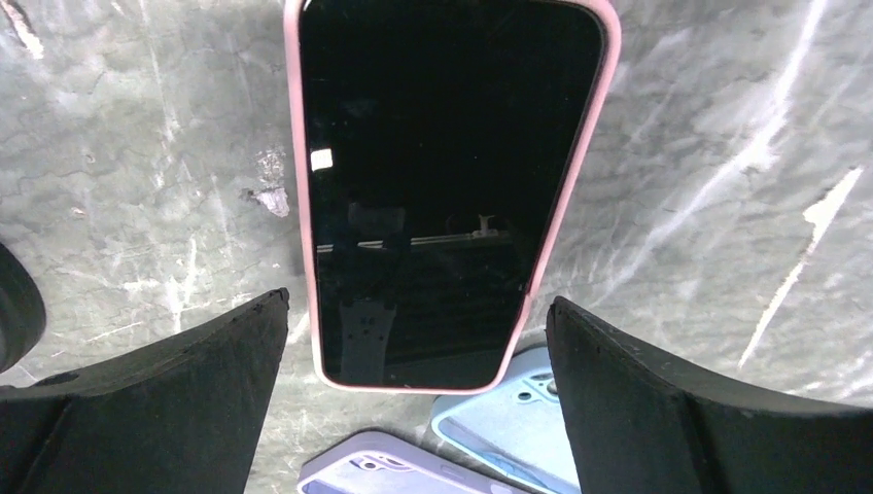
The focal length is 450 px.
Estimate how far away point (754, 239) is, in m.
0.151
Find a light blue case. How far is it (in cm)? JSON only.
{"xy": [501, 424], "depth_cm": 22.1}
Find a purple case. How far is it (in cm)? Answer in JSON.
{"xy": [374, 463], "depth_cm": 24.3}
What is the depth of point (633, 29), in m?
0.108
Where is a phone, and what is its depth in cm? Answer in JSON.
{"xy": [447, 90], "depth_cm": 10.8}
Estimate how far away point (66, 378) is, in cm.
7.9
